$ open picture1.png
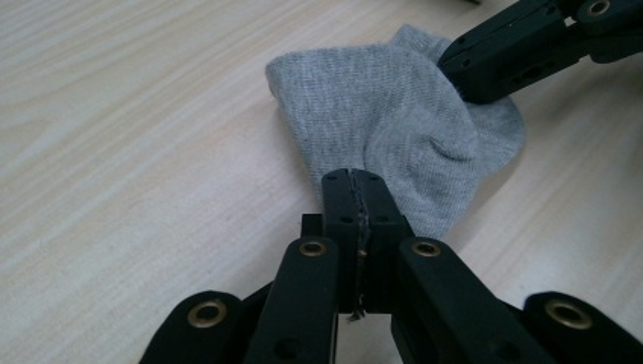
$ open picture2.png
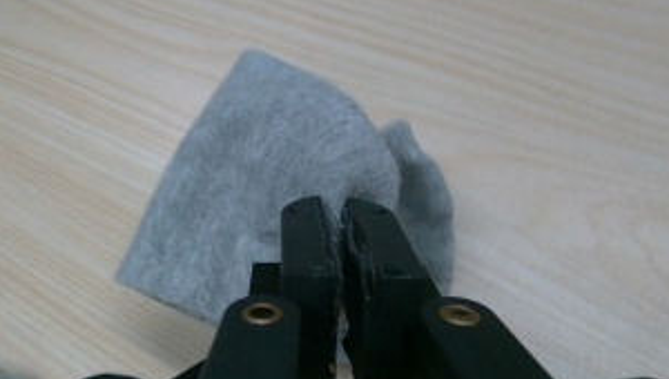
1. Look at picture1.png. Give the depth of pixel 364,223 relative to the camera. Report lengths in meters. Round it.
0.07 m
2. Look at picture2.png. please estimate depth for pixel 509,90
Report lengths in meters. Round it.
0.19 m
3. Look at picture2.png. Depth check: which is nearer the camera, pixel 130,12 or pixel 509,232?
Pixel 509,232
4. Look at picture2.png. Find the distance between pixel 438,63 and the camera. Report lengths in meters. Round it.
0.19 m
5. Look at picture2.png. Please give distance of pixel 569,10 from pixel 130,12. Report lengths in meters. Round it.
0.19 m
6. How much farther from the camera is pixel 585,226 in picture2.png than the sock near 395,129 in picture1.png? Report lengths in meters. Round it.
0.05 m
